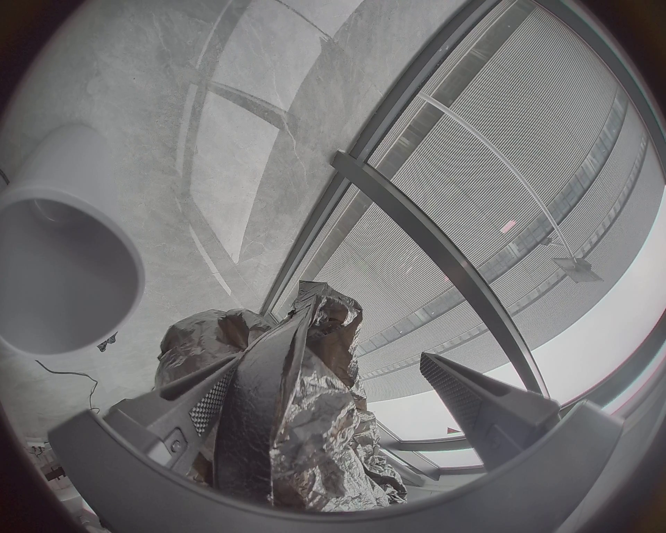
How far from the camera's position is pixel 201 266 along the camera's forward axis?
52.8 cm

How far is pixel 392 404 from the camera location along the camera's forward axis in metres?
1.094

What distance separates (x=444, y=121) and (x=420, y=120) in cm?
9.1

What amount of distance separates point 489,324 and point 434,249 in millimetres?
332

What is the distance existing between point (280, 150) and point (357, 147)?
0.344 meters

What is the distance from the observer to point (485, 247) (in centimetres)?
54.1

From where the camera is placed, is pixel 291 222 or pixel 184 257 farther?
pixel 291 222

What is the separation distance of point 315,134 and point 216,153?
290 millimetres

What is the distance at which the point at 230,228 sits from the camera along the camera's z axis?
513mm

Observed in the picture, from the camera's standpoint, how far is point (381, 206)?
1.925 ft

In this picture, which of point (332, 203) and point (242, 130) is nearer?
point (242, 130)

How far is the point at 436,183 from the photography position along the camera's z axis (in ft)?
1.876

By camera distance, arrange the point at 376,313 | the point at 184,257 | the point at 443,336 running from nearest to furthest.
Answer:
the point at 184,257 < the point at 443,336 < the point at 376,313

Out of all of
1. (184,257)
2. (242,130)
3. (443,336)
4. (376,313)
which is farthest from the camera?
(376,313)

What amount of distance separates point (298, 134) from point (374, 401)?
5.499ft

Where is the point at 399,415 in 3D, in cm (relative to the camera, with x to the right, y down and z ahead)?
(52.2, 115.3, 110.7)

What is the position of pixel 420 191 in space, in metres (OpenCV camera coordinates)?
(0.340, -0.294, 0.616)

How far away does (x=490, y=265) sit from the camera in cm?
55.1

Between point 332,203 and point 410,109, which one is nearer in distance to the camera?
point 410,109

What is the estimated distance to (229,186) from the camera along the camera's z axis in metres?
0.398

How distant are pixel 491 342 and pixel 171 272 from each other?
49.63 inches

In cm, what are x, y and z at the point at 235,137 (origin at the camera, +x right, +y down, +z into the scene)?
(-20.8, -28.0, 30.3)

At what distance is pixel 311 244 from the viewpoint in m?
0.999
